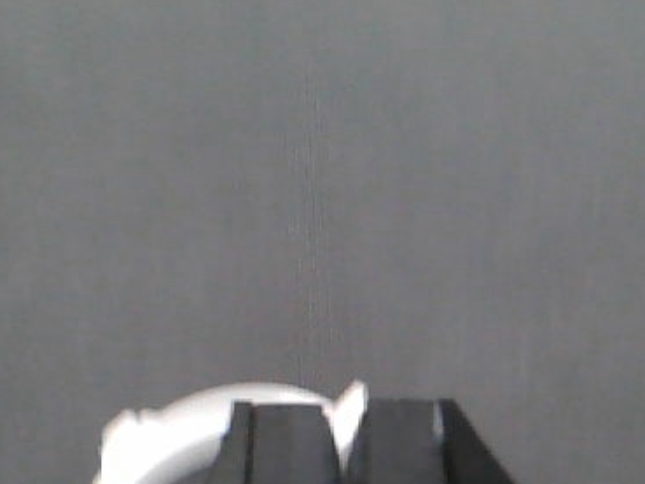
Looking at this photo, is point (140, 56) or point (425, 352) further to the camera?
point (140, 56)

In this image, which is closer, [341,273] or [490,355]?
[490,355]

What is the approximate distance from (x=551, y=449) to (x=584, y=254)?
0.12 m

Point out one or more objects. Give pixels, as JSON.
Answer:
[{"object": "white ring", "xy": [137, 470]}]

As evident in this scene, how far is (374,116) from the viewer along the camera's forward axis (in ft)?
1.77

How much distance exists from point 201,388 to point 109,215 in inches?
5.23

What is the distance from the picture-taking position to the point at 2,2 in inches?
25.13

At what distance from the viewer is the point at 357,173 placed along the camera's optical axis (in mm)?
501

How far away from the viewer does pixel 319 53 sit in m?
0.59

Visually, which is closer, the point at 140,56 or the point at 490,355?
the point at 490,355

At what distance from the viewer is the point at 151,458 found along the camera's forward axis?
0.37m

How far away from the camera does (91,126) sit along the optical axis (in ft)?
1.76

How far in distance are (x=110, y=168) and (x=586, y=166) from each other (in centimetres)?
27.8

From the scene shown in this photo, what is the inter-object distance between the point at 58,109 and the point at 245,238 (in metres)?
0.17

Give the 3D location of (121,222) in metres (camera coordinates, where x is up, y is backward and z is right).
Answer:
(0.011, -0.477, -0.110)

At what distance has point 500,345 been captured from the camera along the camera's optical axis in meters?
0.41

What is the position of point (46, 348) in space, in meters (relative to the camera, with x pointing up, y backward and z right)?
(-0.051, -0.417, -0.131)

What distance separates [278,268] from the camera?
1.469 ft
